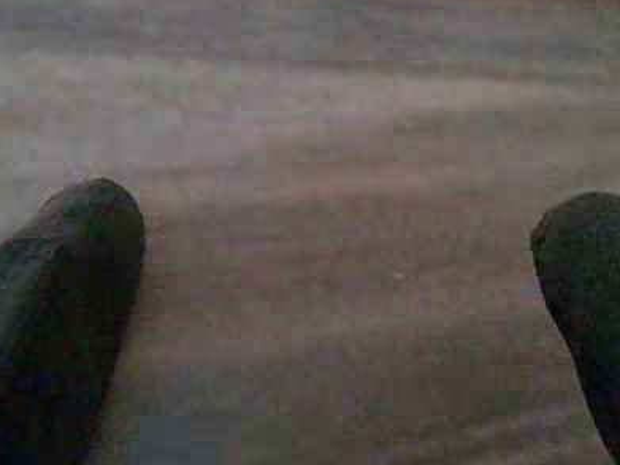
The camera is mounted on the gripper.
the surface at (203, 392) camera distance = 9.1 centimetres.
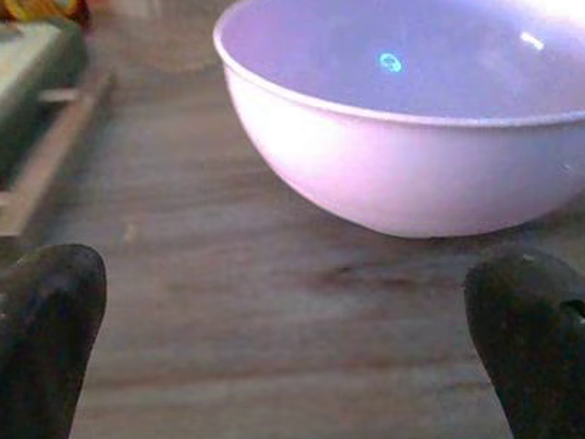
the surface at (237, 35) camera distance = 21.4 centimetres.
